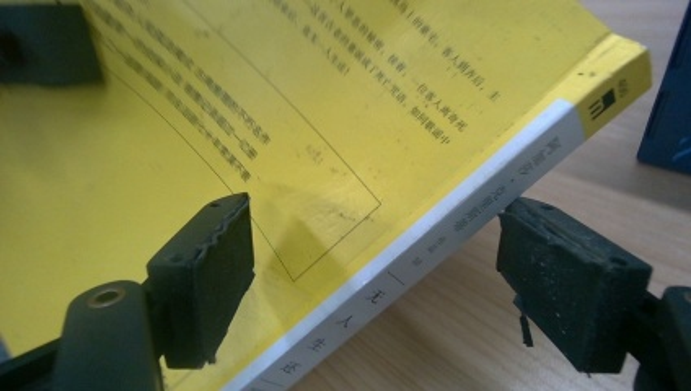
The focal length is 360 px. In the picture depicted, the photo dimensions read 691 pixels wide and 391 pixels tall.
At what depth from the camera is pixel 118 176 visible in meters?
0.123

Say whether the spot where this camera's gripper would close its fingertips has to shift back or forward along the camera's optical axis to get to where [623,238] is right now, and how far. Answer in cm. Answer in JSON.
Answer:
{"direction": "forward", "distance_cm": 4.1}

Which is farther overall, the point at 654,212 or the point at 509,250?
the point at 654,212

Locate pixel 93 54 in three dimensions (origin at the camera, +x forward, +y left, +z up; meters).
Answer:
(0.109, 0.078, 0.044)

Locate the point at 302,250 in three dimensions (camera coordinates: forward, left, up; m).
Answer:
(0.112, 0.013, -0.017)

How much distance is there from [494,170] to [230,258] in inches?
2.33

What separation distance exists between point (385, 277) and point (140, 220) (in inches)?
3.57

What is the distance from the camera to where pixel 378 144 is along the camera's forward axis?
0.318 feet

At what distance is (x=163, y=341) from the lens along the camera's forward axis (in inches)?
2.41

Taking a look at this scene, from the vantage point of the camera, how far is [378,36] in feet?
0.307

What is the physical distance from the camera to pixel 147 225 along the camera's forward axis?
122 mm

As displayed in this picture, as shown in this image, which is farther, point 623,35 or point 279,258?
point 623,35

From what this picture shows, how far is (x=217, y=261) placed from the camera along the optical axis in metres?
0.069

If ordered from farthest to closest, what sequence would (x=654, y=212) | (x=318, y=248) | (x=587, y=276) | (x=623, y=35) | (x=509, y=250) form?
(x=623, y=35)
(x=654, y=212)
(x=318, y=248)
(x=509, y=250)
(x=587, y=276)

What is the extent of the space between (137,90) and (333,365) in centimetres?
12.9

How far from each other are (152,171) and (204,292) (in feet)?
0.250

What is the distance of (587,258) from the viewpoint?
0.062m

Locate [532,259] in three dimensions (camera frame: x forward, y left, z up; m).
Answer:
(0.076, -0.040, -0.014)

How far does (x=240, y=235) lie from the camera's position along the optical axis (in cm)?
8.2

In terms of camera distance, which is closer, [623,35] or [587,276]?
[587,276]

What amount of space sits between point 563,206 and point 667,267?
4.6 cm

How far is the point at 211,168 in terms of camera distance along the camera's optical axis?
0.394ft

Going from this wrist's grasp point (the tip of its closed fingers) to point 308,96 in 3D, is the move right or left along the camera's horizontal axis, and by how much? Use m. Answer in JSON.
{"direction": "left", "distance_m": 0.019}

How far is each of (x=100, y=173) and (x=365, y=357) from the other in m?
0.123

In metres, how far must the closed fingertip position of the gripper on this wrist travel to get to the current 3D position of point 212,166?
0.057

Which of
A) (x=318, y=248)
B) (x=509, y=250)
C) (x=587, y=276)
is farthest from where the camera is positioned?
(x=318, y=248)

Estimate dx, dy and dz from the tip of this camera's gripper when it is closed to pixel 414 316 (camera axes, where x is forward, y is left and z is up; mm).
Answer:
(42, -22, -47)
